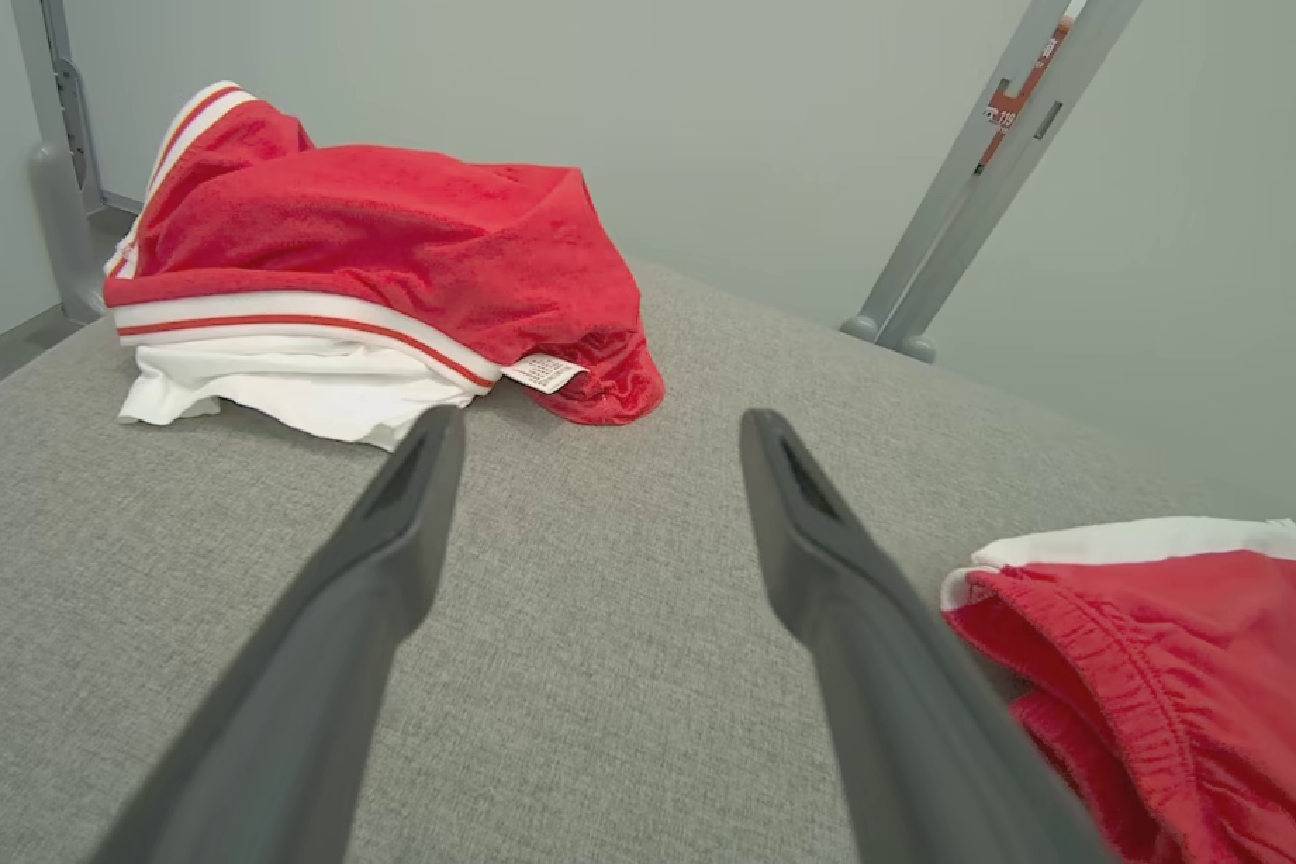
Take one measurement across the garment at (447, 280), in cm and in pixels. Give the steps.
True size ≈ 22.8 cm
Edge pixels: (119, 245), (640, 302)
Apparent size = √((640 - 119)² + (302 - 245)²) = 524 px
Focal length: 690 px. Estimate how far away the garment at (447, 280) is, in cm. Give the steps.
Depth = focal length × true size / apparent size = 690 × 22.8 / 524 = 30.0 cm
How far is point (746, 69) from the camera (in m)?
0.656
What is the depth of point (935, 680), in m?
0.063
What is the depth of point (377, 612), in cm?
7.5
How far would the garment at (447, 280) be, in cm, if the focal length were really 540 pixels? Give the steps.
Depth = focal length × true size / apparent size = 540 × 22.8 / 524 = 23.5 cm
